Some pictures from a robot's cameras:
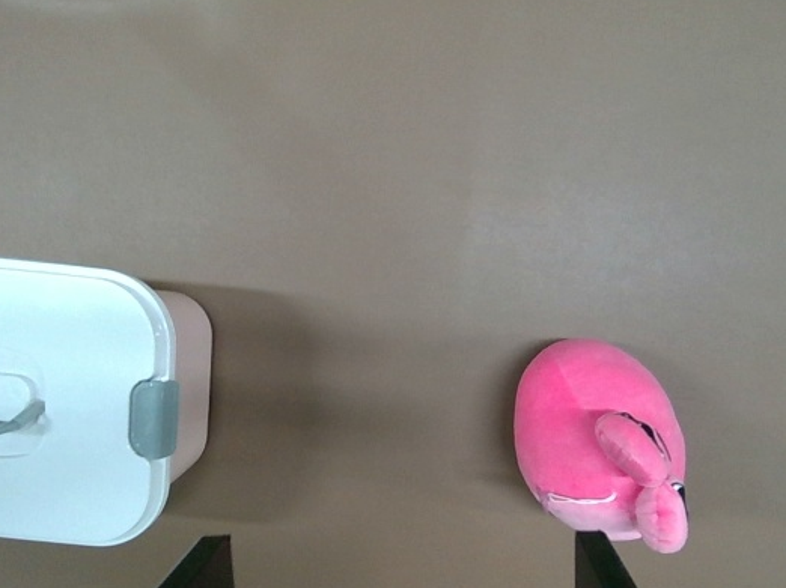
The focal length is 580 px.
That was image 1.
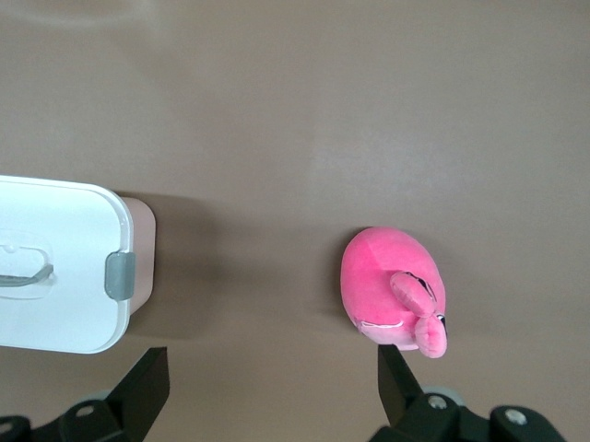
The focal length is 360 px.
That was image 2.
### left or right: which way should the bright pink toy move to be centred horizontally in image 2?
left

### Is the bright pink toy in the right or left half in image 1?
right

